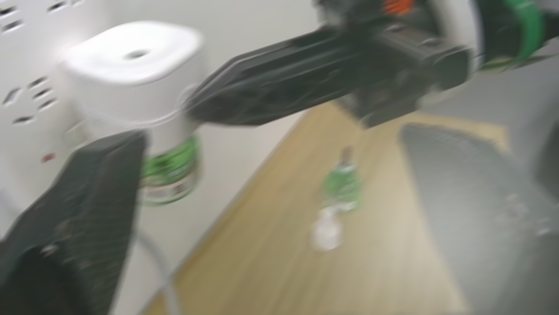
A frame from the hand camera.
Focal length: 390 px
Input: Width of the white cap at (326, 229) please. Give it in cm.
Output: 2.6 cm
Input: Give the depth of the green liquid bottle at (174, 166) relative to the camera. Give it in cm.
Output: 17.4 cm
